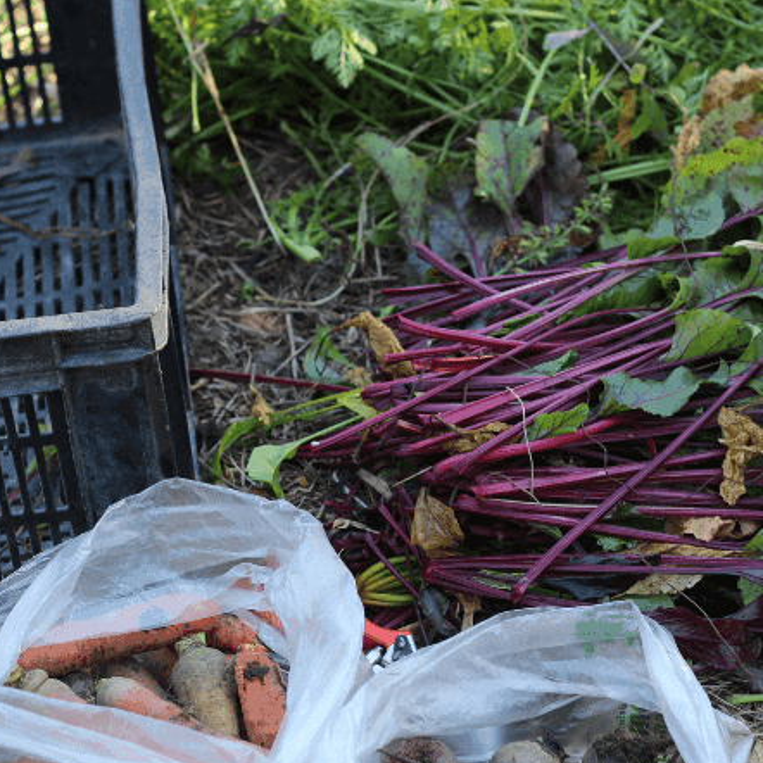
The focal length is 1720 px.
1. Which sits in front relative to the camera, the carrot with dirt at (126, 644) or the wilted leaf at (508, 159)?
That would be the carrot with dirt.
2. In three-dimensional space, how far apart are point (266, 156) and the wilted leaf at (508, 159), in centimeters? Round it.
Approximately 34 cm.
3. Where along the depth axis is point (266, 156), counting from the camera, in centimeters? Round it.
Roughly 175 cm from the viewpoint.
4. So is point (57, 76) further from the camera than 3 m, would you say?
No
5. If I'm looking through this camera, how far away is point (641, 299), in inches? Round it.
Maybe 54 in.
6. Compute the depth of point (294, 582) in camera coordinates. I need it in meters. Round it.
Close to 1.16 m.
